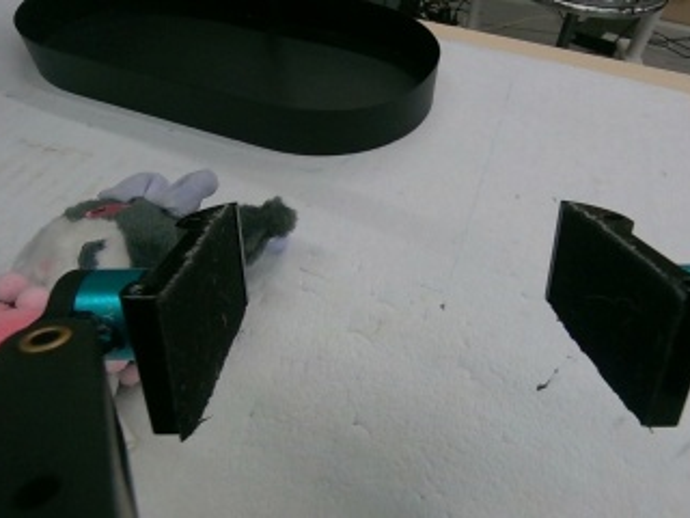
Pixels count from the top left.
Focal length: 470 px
Prompt: Who is nearer to the camera, point (501, 104) or point (518, 303)?
Response: point (518, 303)

Prompt: Has point (37, 195) got more than 20 inches of space between it and the camera? Reply YES or NO.
Response: NO

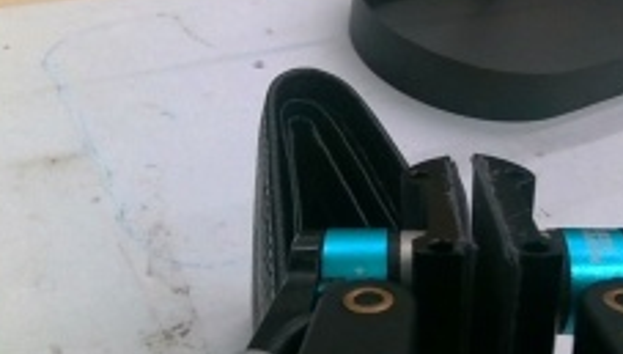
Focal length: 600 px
Prompt: Who is nearer to the camera, point (6, 259) or the tray located at (542, 80)?
Response: point (6, 259)

Prompt: Has point (566, 193) got more than 4 inches of space between it and the camera? Reply YES or NO.
Response: YES

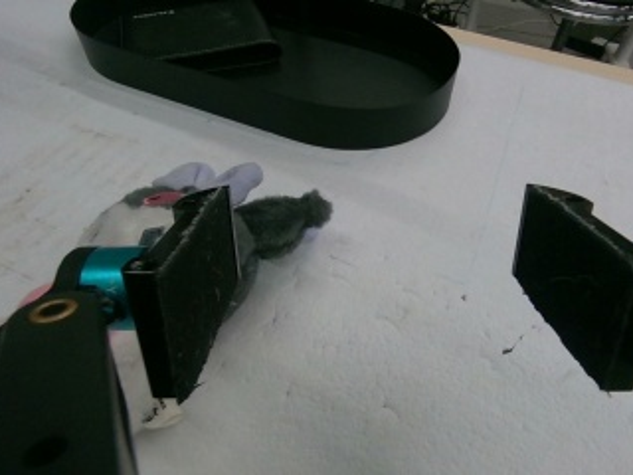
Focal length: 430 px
Prompt: Who is nearer to the camera, point (467, 189) or the toy located at (264, 212)?
Response: the toy located at (264, 212)

Prompt: Has point (384, 175) got more than 20 inches of space between it and the camera? Reply YES or NO.
Response: NO

